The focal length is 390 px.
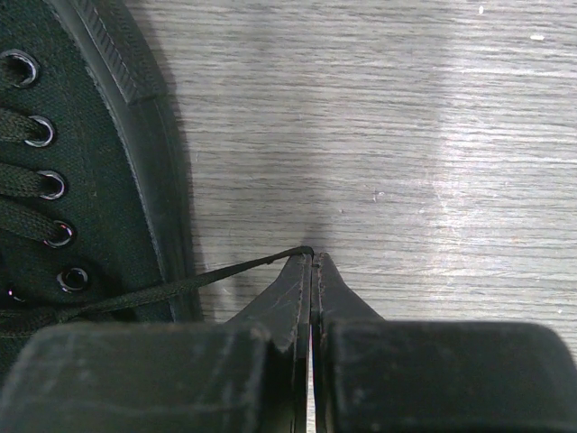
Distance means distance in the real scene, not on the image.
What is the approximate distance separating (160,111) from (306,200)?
5.9cm

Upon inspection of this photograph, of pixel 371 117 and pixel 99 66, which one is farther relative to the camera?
pixel 371 117

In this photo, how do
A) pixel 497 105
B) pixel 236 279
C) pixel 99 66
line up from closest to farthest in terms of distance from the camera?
pixel 99 66, pixel 497 105, pixel 236 279

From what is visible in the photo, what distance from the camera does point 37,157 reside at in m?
0.118

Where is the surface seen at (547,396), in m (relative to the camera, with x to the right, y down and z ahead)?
(0.021, 0.014, 0.029)

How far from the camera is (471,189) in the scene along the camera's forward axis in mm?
141

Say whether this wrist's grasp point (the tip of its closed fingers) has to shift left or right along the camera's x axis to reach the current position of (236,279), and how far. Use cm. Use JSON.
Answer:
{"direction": "left", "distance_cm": 3.0}

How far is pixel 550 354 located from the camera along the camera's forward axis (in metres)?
0.031

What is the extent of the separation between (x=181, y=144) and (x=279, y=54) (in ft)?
0.157

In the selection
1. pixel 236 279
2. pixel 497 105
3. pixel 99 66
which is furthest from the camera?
pixel 236 279

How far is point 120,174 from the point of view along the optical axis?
120 mm

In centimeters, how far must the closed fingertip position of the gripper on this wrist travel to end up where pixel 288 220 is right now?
1.8

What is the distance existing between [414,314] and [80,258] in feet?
0.401

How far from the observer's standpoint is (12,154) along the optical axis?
4.68 inches

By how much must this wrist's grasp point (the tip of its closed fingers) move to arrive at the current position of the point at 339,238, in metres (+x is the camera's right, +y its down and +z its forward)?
(0.011, -0.009, 0.001)

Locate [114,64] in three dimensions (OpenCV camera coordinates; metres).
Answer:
(-0.049, -0.043, 0.115)

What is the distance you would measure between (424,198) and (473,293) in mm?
45

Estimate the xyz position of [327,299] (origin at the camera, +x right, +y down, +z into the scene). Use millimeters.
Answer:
(10, 20, 94)

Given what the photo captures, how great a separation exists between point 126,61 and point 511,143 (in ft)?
0.429

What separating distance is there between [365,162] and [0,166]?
11.4 cm

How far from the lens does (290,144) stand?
0.143m

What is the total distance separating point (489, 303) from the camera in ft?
0.495

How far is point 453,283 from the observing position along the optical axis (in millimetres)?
150

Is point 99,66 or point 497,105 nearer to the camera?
point 99,66

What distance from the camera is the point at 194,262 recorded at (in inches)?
5.97
